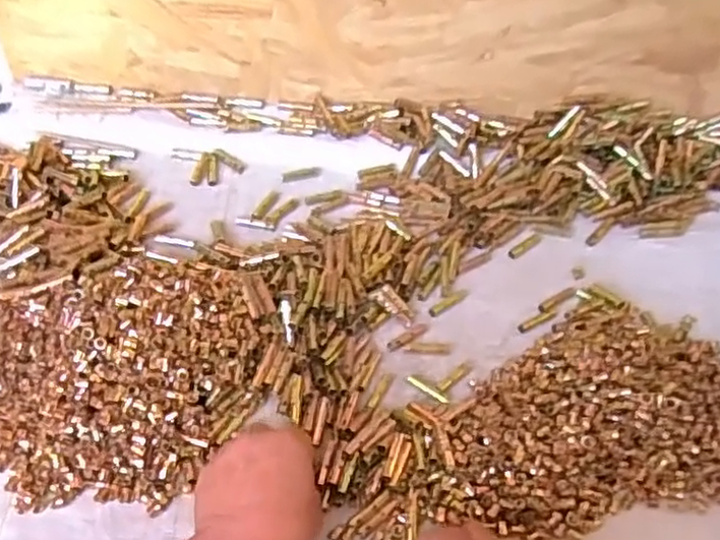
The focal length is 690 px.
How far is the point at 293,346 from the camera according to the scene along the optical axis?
23.07 inches

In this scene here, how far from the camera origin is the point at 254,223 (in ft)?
2.343

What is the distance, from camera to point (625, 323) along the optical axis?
640 millimetres

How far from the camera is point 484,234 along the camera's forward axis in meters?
0.710

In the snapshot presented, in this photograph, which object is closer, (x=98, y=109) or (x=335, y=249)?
(x=335, y=249)

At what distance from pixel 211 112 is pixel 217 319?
1.043ft

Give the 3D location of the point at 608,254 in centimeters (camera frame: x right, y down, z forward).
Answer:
(23.8, -0.9, 70.8)

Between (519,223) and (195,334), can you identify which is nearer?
(195,334)

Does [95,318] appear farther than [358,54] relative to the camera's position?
No

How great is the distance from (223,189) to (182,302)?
0.206 m

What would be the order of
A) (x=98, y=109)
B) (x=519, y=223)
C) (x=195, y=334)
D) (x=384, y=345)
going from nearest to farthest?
(x=195, y=334) → (x=384, y=345) → (x=519, y=223) → (x=98, y=109)

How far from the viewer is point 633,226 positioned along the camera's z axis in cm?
73.1

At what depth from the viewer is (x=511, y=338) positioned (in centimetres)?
61.6

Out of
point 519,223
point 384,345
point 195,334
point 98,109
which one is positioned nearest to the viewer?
point 195,334

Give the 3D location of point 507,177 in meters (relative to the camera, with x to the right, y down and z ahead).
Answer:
(0.149, -0.089, 0.757)

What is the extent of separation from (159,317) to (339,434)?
17.7 cm

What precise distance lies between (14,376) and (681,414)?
0.536 m

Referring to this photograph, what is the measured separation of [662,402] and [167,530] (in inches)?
15.53

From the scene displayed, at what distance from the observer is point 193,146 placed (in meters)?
0.777

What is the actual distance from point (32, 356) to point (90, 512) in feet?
0.502

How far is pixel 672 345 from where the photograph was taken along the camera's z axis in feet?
2.030

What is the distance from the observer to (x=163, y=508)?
1.614 feet

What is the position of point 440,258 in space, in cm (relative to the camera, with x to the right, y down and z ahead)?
(7.5, -0.7, 68.3)
